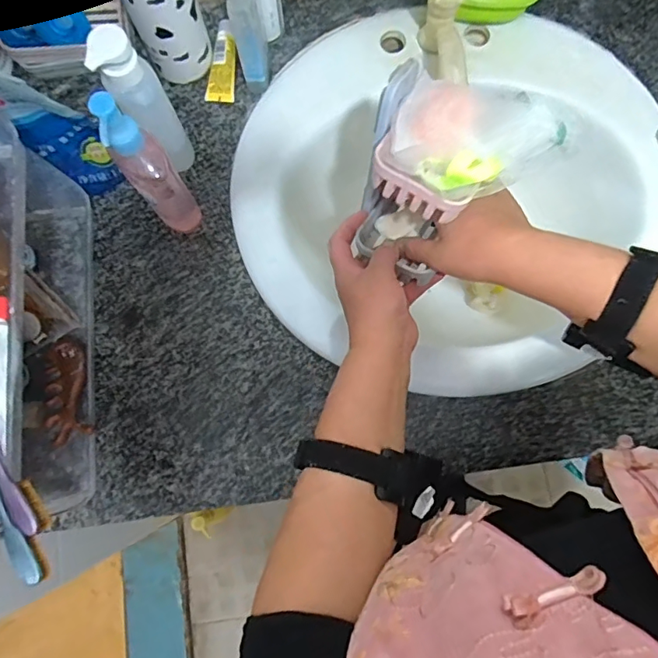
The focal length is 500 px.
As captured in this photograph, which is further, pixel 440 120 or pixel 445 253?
pixel 445 253

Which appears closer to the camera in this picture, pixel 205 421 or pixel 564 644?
pixel 564 644

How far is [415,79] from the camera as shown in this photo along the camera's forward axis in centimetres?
38.7

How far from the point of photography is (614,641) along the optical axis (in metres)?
0.17

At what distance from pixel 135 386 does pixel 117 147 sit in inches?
9.36

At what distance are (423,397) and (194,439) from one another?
0.24 m

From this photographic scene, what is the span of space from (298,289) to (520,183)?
32.7cm

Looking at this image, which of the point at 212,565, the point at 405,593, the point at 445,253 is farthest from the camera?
the point at 212,565

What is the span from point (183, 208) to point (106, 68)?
0.13 meters

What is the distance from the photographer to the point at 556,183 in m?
0.60

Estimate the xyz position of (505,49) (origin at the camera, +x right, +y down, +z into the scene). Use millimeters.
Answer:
(206, -325, 576)

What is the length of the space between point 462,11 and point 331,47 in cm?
15.0

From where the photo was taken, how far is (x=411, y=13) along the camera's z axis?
0.58 m

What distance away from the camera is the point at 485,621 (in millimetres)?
207

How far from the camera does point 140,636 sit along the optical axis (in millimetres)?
1174

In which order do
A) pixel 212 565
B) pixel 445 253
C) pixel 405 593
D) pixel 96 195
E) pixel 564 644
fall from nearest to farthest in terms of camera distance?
pixel 564 644 < pixel 405 593 < pixel 445 253 < pixel 96 195 < pixel 212 565

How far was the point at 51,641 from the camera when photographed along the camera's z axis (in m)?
1.20

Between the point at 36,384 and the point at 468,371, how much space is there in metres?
0.43

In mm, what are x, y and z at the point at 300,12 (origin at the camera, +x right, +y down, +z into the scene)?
(-35, -386, 603)

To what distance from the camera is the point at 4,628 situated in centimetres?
114.3

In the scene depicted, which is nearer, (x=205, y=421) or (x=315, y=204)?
(x=205, y=421)

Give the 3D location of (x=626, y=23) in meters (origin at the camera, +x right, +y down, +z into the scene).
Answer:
(0.358, -0.367, 0.596)

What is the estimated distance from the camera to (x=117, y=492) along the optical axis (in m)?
0.50
